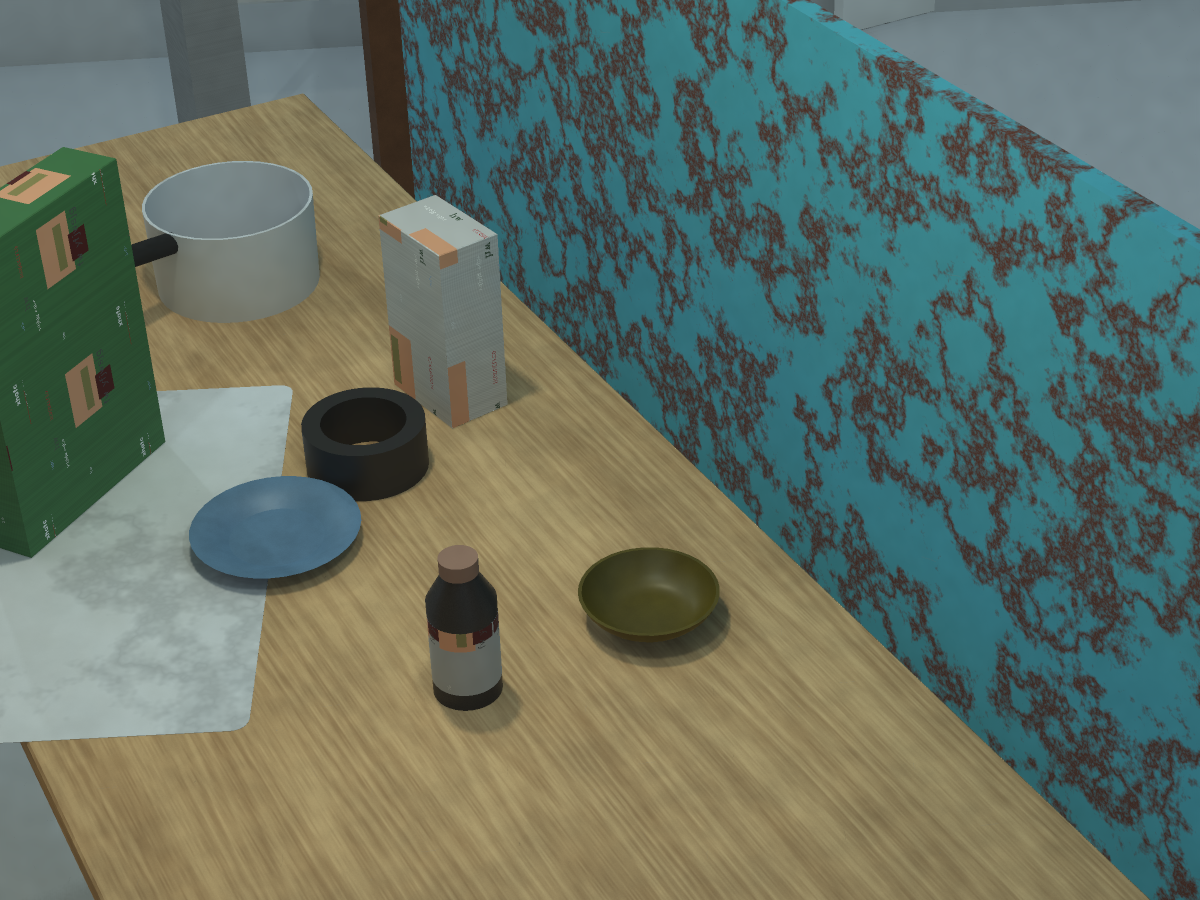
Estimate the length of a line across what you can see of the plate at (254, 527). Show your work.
Real size ≈ 14.4 cm
Opposite edges: (190, 527), (359, 527)
Apparent size = 359 − 190 = 169 px
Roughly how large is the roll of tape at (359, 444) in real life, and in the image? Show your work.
Real size ≈ 10.7 cm
Opposite edges: (304, 450), (426, 438)
Apparent size = √((426 − 304)² + (450 − 438)²) = 123 px
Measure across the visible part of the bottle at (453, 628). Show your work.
Real size ≈ 5.2 cm
Opposite edges: (428, 630), (498, 625)
Apparent size = √((498 − 428)² + (630 − 625)²) = 70 px
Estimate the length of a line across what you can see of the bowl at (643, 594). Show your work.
Real size ≈ 11.3 cm
Opposite edges: (578, 594), (719, 594)
Apparent size = 719 − 578 = 141 px
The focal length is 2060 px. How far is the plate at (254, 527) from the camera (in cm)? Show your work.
Depth = focal length × real size / apparent size = 2060 × 14.4 / 169 = 175.5 cm
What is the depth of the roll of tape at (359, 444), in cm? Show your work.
Depth = focal length × real size / apparent size = 2060 × 10.7 / 123 = 179.2 cm
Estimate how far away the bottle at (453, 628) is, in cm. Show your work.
Depth = focal length × real size / apparent size = 2060 × 5.2 / 70 = 153.0 cm
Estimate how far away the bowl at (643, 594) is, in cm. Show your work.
Depth = focal length × real size / apparent size = 2060 × 11.3 / 141 = 165.1 cm
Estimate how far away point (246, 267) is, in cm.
202.0
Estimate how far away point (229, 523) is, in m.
1.76
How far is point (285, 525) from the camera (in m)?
1.76
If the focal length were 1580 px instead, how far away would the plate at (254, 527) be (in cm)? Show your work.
Depth = focal length × real size / apparent size = 1580 × 14.4 / 169 = 134.6 cm
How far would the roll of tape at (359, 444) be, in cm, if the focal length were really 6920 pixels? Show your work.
Depth = focal length × real size / apparent size = 6920 × 10.7 / 123 = 602.0 cm
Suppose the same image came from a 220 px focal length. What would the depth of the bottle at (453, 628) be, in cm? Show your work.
Depth = focal length × real size / apparent size = 220 × 5.2 / 70 = 16.3 cm
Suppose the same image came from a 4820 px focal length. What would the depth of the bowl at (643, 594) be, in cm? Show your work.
Depth = focal length × real size / apparent size = 4820 × 11.3 / 141 = 386.3 cm
